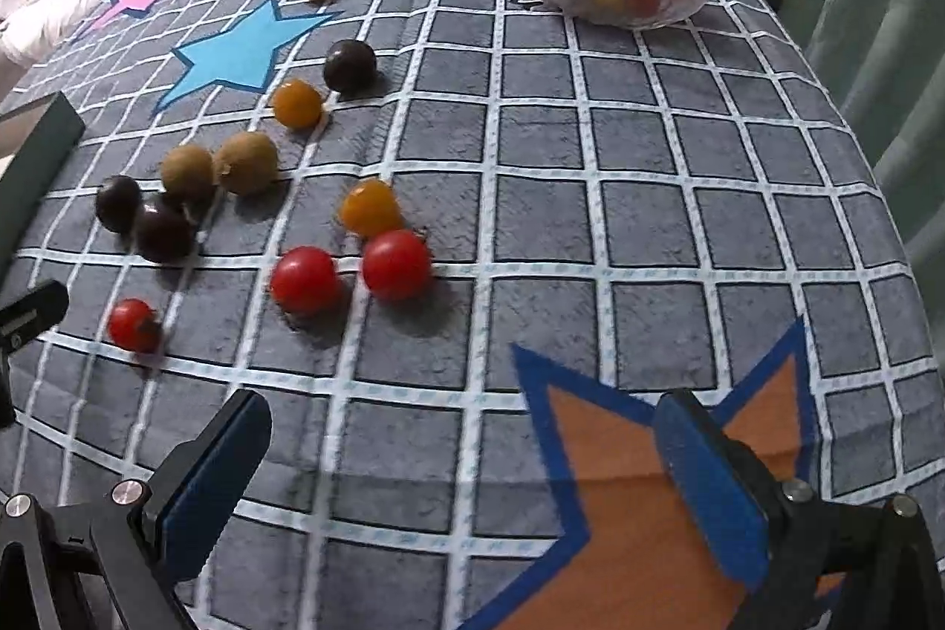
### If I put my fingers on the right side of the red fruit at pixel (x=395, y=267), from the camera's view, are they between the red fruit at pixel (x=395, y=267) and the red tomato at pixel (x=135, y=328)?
No.

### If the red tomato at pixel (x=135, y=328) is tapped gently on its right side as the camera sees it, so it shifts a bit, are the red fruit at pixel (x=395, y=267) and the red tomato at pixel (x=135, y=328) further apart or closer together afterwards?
Further apart.

